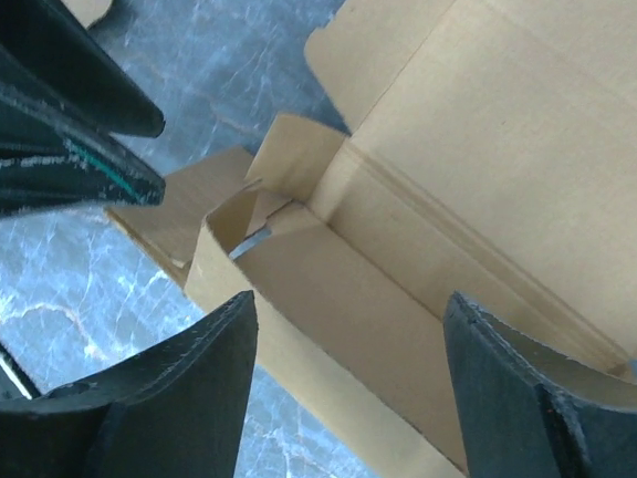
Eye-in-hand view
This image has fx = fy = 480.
[request] Range to the spot at pixel 293,299?
[reply] 21.9 centimetres.
[request] Which is nearest the camera out of the spot at pixel 70,47 and the spot at pixel 518,154?
[reply] The spot at pixel 70,47.
[request] How far away does the lid panel near 596,145 sit from the point where this was shot?
[reply] 21.2 centimetres.
[request] From the spot at pixel 81,37, how far is the lid panel near 596,145?
[reply] 22.3 centimetres.
[request] dist the spot at pixel 1,75 to the spot at pixel 298,267?
[reply] 13.7 centimetres.
[request] What distance is there between the spot at pixel 70,47 and the spot at pixel 518,154?
[reply] 19.6 centimetres.
